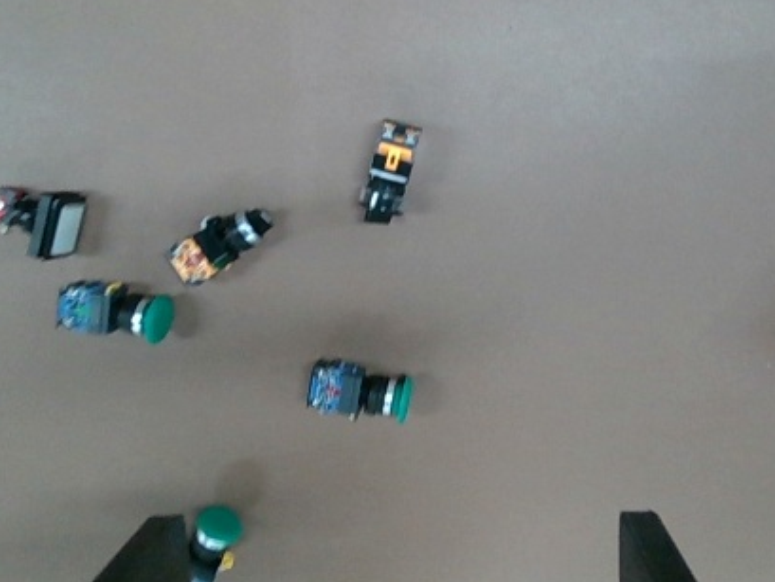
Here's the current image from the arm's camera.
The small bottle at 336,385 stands 28 millimeters high.
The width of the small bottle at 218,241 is 38 millimeters.
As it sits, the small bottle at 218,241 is 26 millimeters tall.
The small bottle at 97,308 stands 31 millimeters high.
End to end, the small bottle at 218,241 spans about 81 millimeters.
